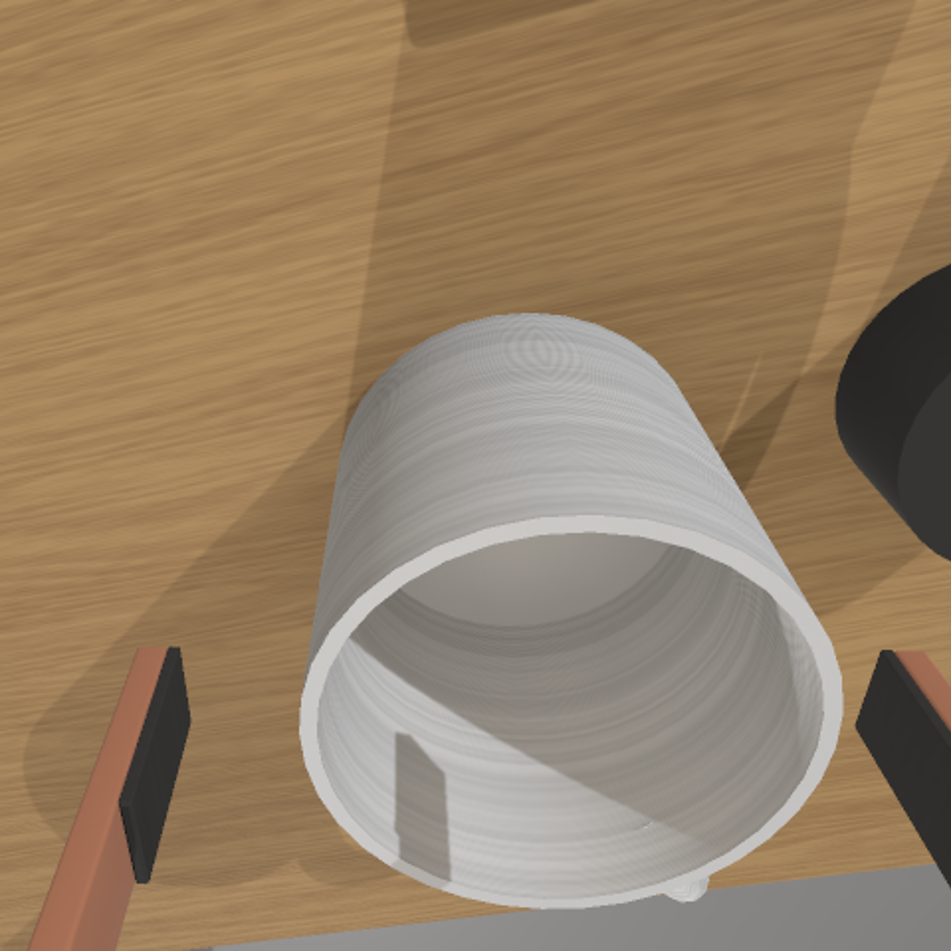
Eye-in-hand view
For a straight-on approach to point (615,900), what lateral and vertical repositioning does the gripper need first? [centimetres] right 2.6 cm, down 7.4 cm
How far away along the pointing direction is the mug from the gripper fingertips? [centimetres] roughly 9.4 cm
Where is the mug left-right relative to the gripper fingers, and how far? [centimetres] right 2.7 cm
